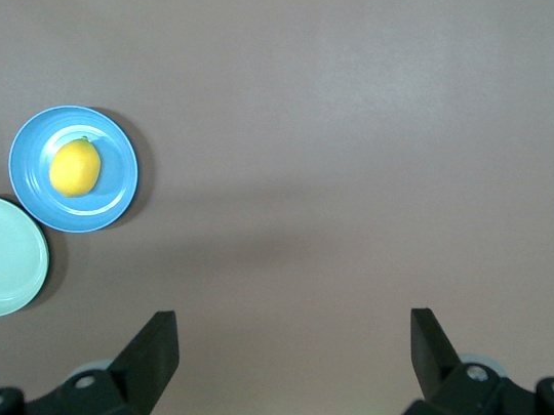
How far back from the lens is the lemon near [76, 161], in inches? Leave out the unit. 22.6
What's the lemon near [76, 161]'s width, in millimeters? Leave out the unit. 79
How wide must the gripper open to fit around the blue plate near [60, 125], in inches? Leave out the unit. 7.8
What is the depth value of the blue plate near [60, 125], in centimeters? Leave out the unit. 62.0
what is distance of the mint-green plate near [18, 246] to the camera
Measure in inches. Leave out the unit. 25.3
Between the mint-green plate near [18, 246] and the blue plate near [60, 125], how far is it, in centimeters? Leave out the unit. 21.3
